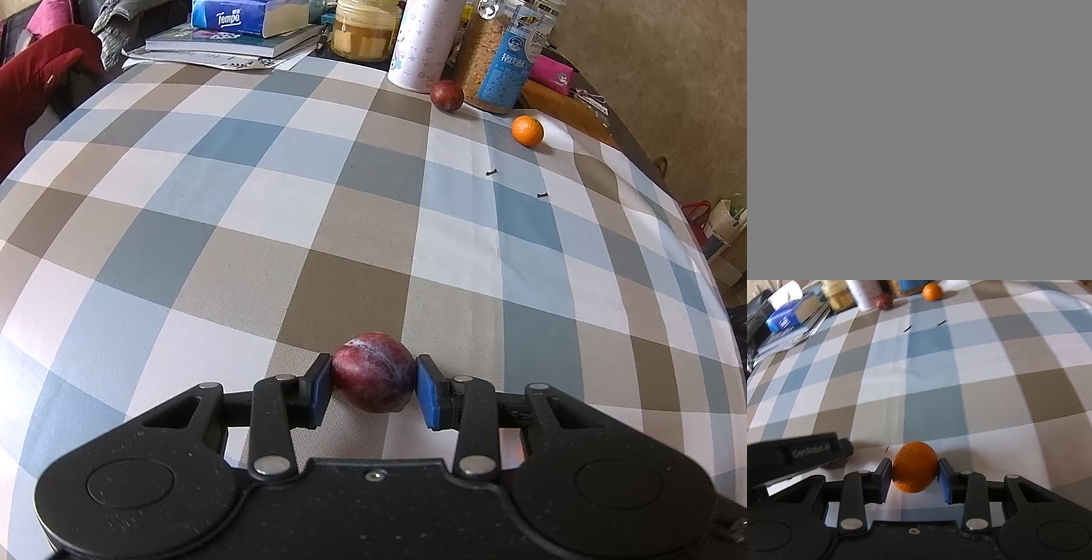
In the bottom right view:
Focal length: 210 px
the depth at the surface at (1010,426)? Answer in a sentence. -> The camera is separated from the surface at (1010,426) by 7.3 in.
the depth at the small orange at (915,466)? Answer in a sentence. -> The camera is separated from the small orange at (915,466) by 5.1 in.
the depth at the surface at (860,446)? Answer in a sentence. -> The camera is separated from the surface at (860,446) by 8.6 in.
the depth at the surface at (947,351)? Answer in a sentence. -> The camera is separated from the surface at (947,351) by 10.4 in.
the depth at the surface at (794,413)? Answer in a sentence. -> The camera is separated from the surface at (794,413) by 11.2 in.
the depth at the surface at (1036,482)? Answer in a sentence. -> The camera is separated from the surface at (1036,482) by 5.9 in.
